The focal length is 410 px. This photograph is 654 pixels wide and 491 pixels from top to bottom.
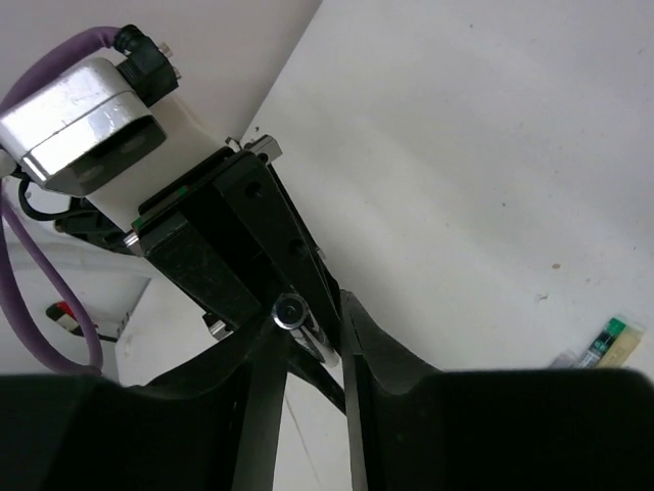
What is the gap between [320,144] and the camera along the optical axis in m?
0.556

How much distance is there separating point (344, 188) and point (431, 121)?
5.21 inches

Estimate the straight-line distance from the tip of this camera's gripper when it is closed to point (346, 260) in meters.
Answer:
0.333

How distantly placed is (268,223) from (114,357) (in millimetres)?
994

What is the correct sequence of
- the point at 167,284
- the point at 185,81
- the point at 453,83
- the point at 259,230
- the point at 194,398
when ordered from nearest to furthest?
the point at 194,398
the point at 259,230
the point at 453,83
the point at 185,81
the point at 167,284

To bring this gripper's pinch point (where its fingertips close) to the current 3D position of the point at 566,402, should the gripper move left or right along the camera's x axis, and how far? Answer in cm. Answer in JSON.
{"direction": "right", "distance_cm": 2.4}

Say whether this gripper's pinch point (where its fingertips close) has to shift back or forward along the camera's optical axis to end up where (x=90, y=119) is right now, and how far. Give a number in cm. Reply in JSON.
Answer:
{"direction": "back", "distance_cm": 2.0}

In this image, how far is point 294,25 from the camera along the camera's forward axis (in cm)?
66.8

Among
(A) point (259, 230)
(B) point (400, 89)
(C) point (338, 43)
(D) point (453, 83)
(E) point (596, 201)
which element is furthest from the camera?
(C) point (338, 43)

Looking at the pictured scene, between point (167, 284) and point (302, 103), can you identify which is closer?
point (302, 103)

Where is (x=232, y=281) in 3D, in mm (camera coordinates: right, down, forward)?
(-42, 15, 178)

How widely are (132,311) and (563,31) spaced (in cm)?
96.7

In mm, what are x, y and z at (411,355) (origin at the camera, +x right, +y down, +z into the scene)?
(18, 23, 88)

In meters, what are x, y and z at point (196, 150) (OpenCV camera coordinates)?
(-0.057, -0.042, 0.174)

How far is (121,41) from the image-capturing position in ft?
0.422

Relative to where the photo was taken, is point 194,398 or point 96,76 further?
point 96,76

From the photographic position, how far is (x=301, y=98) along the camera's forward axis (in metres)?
0.606

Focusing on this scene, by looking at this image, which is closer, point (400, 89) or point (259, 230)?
point (259, 230)

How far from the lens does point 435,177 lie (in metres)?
0.412

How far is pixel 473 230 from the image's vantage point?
0.372 meters

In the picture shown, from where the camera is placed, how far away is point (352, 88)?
0.529 meters

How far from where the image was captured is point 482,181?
1.227ft

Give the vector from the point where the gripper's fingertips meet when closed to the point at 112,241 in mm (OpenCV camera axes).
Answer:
(-156, -24, 151)

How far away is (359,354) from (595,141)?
319 mm

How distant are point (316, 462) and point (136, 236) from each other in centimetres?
38.2

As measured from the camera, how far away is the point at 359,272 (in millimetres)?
463

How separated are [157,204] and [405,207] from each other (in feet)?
0.997
